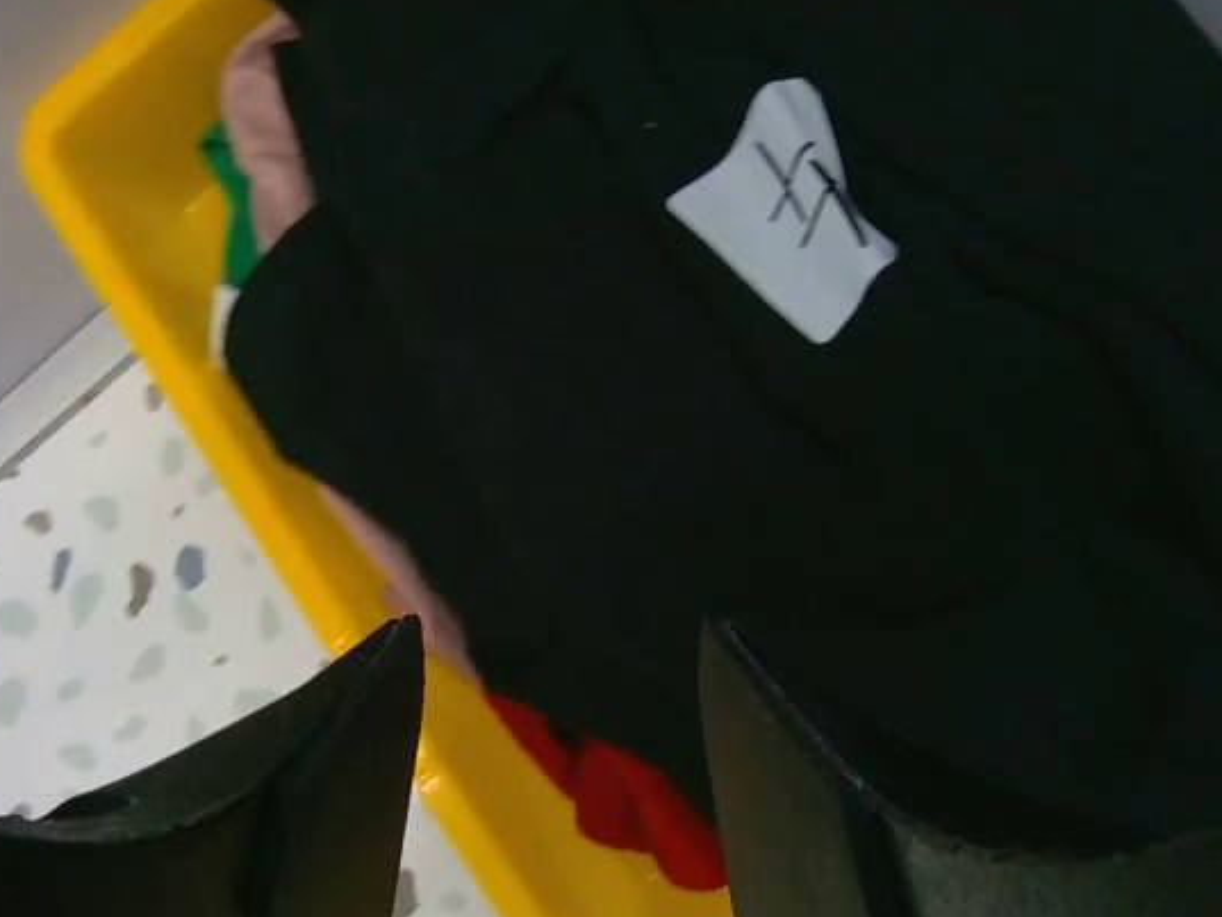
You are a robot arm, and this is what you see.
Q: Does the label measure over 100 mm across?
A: Nope
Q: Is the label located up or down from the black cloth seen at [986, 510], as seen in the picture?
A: Up
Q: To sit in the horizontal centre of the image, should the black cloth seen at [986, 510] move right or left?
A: Left
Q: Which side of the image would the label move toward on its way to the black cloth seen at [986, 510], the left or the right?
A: Right
